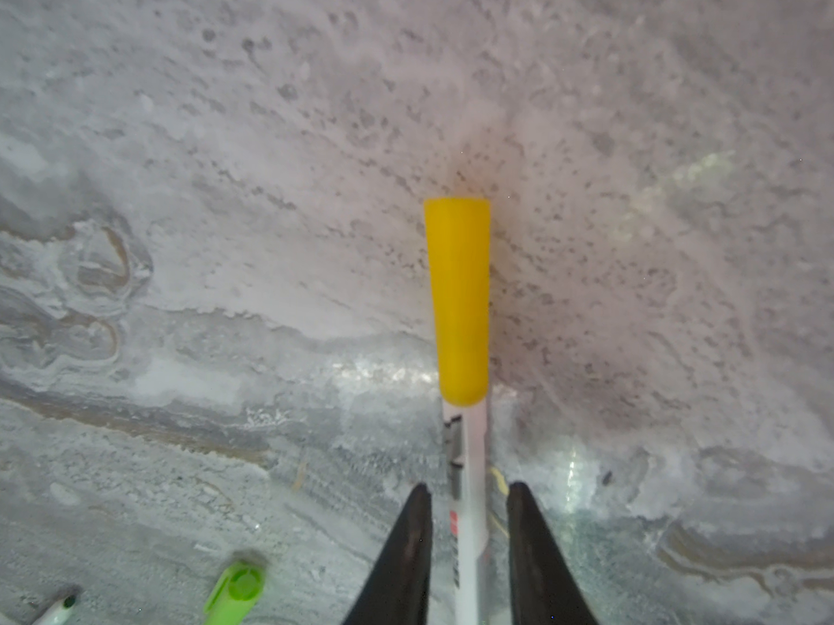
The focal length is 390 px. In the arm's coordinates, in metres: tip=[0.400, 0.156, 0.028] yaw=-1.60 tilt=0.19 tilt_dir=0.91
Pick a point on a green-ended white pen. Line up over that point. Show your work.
Green-ended white pen: at (51, 621)
Where the gripper would land: (463, 506)
Offset right in the image ≈ -0.179 m
Offset up in the image ≈ -0.103 m
Image right, in the arm's axes = (cos(yaw), sin(yaw)) = (cos(-1.60), sin(-1.60)) = (-0.029, -1.000)
Image up, in the arm's axes = (-sin(yaw), cos(yaw)) = (1.000, -0.029)
Move = offset right × image right + offset up × image up = -0.179 × (-0.029, -1.000) + (-0.103) × (1.000, -0.029) = (-0.098, 0.182) m
Goal = tip + move = (0.400, 0.156) + (-0.098, 0.182) = (0.302, 0.338) m
Length of the move = √((-0.098)² + 0.182²) = 0.207 m
Lined up to begin with (within 0.02 m)? 0.207 ≥ 0.02, so no
